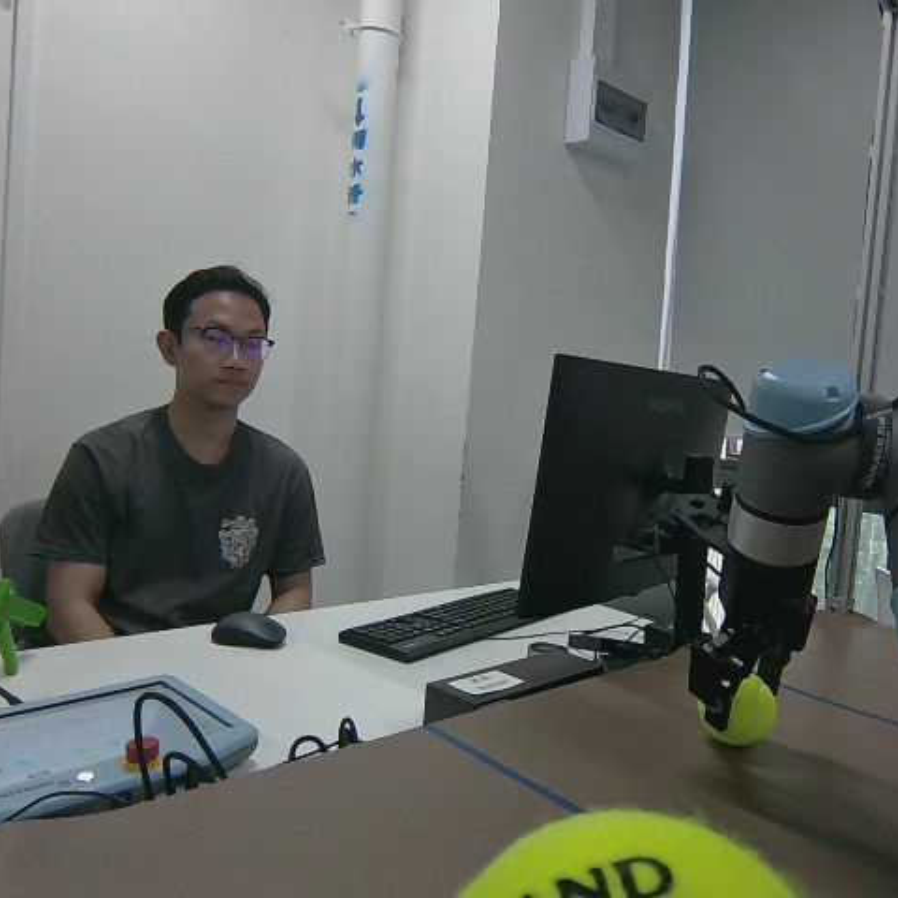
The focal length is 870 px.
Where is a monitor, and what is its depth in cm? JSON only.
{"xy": [625, 425], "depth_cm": 111.8}
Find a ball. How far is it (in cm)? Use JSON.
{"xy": [754, 706], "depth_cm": 77.0}
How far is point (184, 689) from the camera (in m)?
0.994
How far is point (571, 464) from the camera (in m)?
1.027
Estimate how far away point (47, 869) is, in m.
0.512
